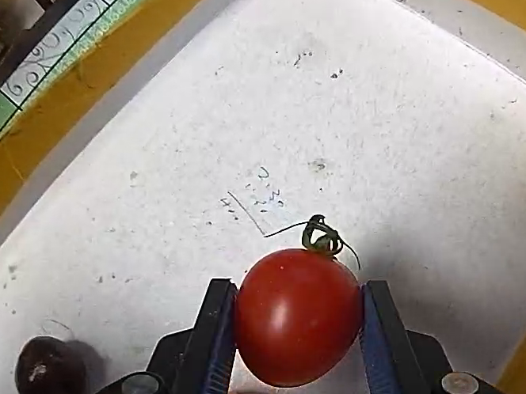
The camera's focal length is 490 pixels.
If the frame were rotated by two half-turns, where would the plum sit relative to the red tomato at pixel [299, 317], right or left?
=> Left.
Would it be false to say the plum is to the right of the red tomato at pixel [299, 317] from the camera's view?
=> Yes.
